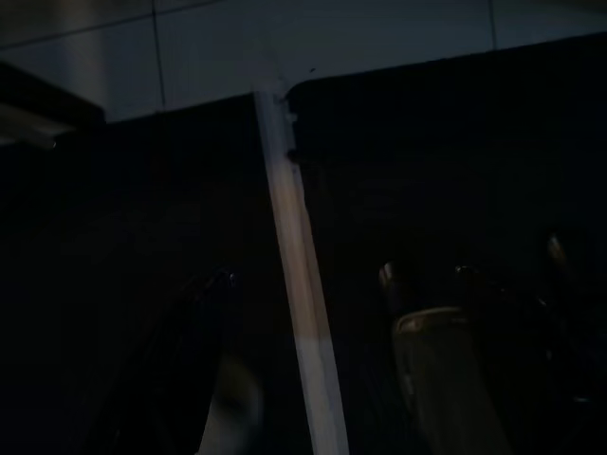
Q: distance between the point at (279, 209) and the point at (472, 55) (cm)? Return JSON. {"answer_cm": 41.6}
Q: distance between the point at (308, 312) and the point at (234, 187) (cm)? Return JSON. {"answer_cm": 26.0}
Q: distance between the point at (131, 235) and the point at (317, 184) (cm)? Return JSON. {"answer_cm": 36.5}
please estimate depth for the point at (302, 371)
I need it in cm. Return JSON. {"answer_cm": 68.3}
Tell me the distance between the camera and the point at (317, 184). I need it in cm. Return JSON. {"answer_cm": 67.6}
